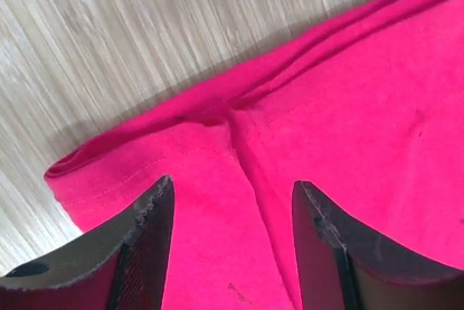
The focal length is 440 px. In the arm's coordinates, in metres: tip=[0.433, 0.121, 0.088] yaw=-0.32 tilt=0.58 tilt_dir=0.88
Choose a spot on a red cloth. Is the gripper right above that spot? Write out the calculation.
Red cloth: at (365, 107)
Where the gripper would land: (202, 127)
Offset right in the image ≈ 0.087 m
Offset up in the image ≈ 0.006 m
Image right, in the arm's axes = (cos(yaw), sin(yaw)) = (cos(-0.32), sin(-0.32)) = (0.949, -0.315)
Image up, in the arm's axes = (-sin(yaw), cos(yaw)) = (0.315, 0.949)
Move = offset right * image right + offset up * image up = 0.087 * (0.949, -0.315) + 0.006 * (0.315, 0.949) = (0.084, -0.022) m
New position = tip + move = (0.433, 0.121) + (0.084, -0.022) = (0.517, 0.099) m
Distance to move = sqrt(0.084^2 + (-0.022)^2) = 0.087 m
Lined up (within 0.02 m)? 0.087 >= 0.02, so no
